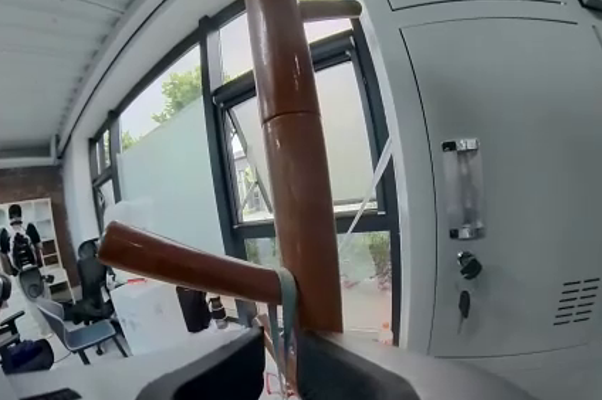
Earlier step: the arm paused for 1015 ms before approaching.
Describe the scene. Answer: A glossy brown stand with an upright post and a side branch is in front of the gripper, with a strap-like item hanging at the branch. A grey metal cabinet with a handle and a key in its lock is on the right. Behind are large windows, chairs and shelves in an office-like room.
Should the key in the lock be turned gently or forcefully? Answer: Gently
Looking at the object at pixel <183, 261>, how wide is it? Answer: 0.016 meters
Distance of the object at pixel <183, 261> from the lens? Answer: 0.078 meters
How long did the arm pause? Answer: The arm paused for 1015 ms.
